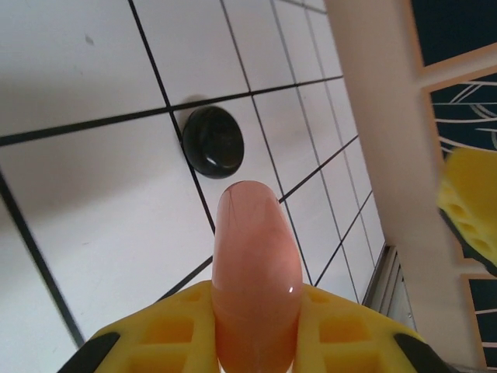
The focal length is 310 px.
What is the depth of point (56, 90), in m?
0.141
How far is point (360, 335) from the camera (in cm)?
6.6
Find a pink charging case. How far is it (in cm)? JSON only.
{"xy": [252, 264], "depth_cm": 6.7}
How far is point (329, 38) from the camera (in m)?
0.475
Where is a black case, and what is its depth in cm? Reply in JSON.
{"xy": [213, 141], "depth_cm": 19.4}
